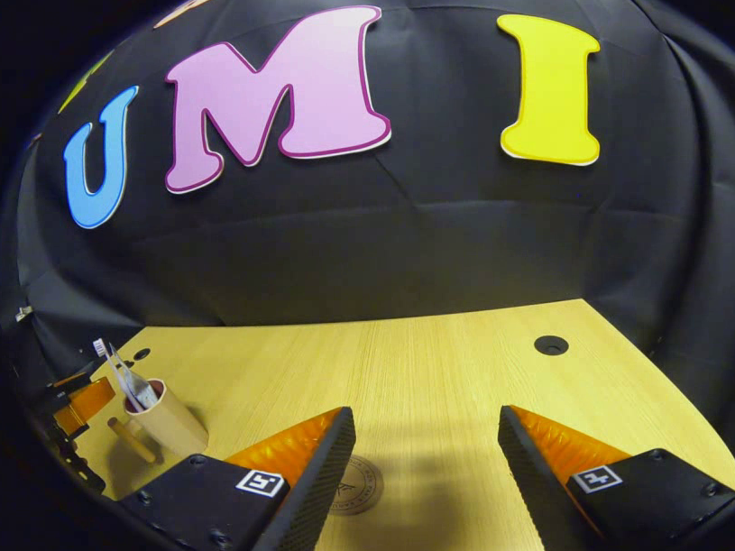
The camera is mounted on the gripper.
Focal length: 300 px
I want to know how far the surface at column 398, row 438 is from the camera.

26.9 cm from the camera.

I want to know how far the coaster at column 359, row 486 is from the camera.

21.5 cm from the camera.

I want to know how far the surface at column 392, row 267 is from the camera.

46.9 cm from the camera.

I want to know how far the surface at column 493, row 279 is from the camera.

46.1 cm from the camera.

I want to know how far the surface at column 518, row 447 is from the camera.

9.3 cm from the camera.

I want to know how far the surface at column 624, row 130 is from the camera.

26.4 cm from the camera.

